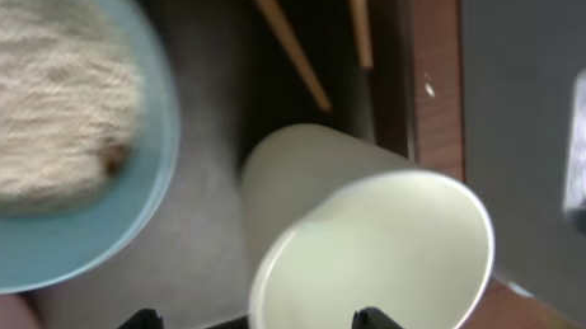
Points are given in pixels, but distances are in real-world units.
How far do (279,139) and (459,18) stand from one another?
0.10 metres

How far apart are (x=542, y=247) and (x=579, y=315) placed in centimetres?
3.0

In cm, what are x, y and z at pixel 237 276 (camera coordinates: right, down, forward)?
(-2.9, 5.7, 20.7)

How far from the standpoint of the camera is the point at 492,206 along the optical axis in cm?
20.9

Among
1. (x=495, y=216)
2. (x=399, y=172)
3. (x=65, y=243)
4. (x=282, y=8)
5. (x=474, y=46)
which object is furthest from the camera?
(x=495, y=216)

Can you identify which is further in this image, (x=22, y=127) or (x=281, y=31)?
(x=281, y=31)

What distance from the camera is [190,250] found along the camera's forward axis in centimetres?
19.5

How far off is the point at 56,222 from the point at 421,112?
16.5 centimetres

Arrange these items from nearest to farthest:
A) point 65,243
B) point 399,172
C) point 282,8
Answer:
point 399,172, point 65,243, point 282,8

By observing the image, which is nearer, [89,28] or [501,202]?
[89,28]

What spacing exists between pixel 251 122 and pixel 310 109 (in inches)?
1.06

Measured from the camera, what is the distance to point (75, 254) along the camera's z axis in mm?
134

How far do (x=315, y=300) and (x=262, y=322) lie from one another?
0.04m

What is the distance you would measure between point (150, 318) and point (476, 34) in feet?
0.56

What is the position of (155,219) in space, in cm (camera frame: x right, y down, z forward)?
(-6.3, 2.5, 18.4)

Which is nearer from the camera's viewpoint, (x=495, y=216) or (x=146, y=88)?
(x=146, y=88)

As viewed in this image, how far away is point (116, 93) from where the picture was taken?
151mm

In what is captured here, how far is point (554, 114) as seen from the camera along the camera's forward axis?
16.1cm

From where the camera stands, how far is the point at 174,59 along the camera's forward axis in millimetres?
162

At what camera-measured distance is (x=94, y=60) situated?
0.478 ft

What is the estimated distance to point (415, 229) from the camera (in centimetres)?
14.0

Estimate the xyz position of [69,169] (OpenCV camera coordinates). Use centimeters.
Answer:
(-8.7, 0.2, 15.2)

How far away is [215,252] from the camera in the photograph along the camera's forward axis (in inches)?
7.84
